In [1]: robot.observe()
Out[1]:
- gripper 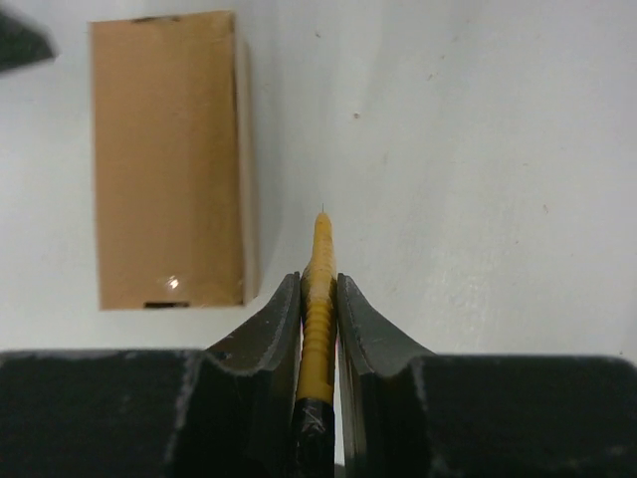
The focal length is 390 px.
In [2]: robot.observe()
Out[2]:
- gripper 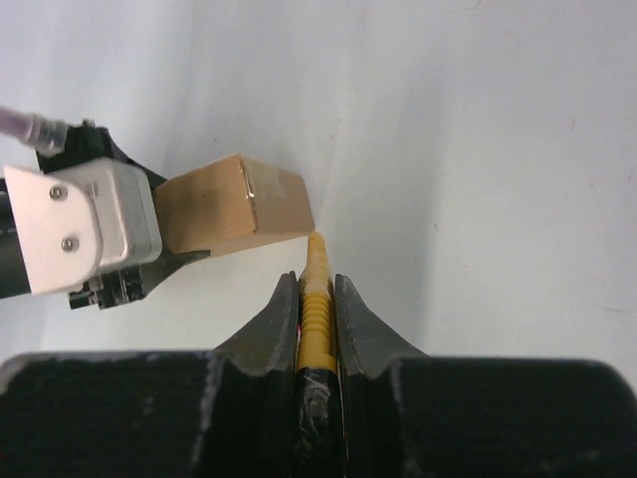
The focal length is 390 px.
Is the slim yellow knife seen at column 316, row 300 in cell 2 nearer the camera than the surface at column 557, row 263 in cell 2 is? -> yes
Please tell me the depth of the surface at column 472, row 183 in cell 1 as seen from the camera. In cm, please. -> I'd estimate 26.7 centimetres.
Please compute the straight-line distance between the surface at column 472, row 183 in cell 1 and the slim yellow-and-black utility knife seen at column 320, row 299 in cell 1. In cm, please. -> Estimated: 18.4 centimetres.
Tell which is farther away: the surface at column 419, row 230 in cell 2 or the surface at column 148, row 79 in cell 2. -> That would be the surface at column 148, row 79 in cell 2.
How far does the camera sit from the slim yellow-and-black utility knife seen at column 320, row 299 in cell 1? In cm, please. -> Approximately 12.6 centimetres.
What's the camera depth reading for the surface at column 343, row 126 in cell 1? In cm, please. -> Maybe 27.6 centimetres.
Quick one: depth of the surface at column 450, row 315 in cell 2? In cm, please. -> About 27.6 centimetres.
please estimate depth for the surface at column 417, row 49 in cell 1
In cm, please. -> Depth: 26.9 centimetres.
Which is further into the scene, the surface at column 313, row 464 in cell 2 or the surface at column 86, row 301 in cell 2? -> My answer is the surface at column 86, row 301 in cell 2.
